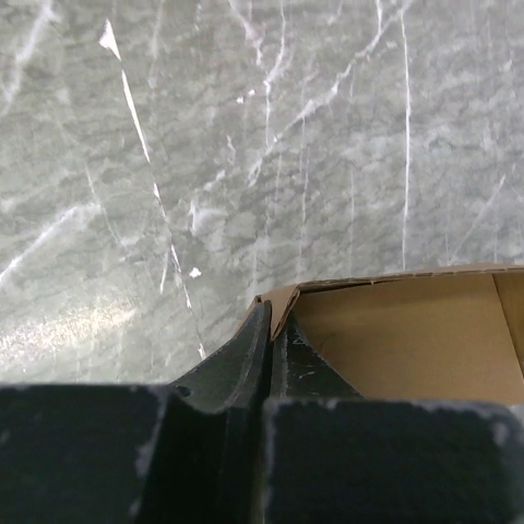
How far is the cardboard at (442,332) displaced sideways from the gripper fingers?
0.069 m to the right
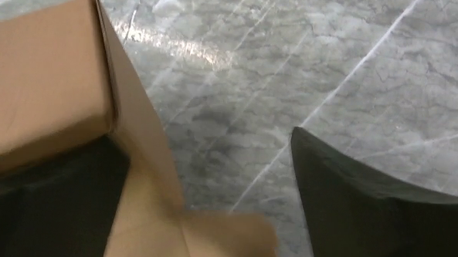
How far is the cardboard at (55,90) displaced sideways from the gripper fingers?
0.047 m to the left
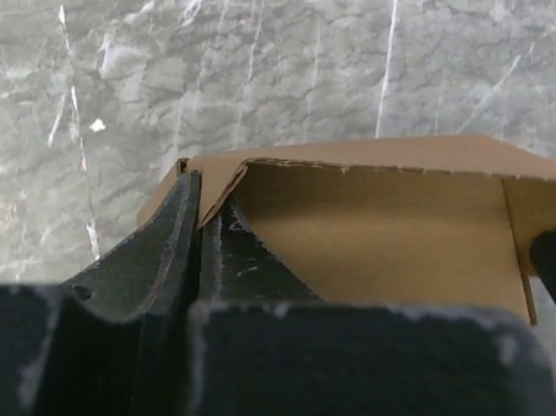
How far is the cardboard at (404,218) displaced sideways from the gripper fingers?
0.062 m to the right
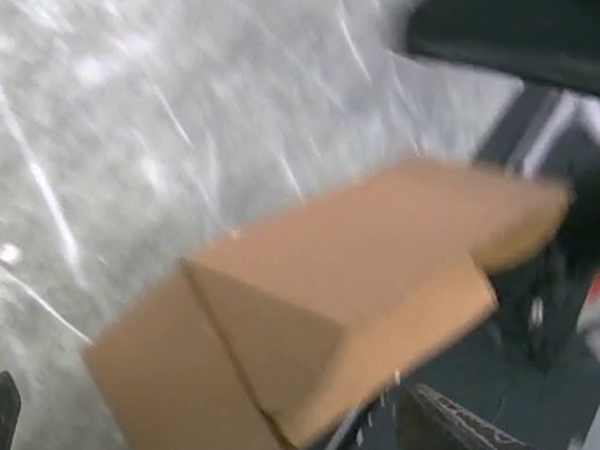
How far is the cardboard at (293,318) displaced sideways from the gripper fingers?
0.021 m to the right
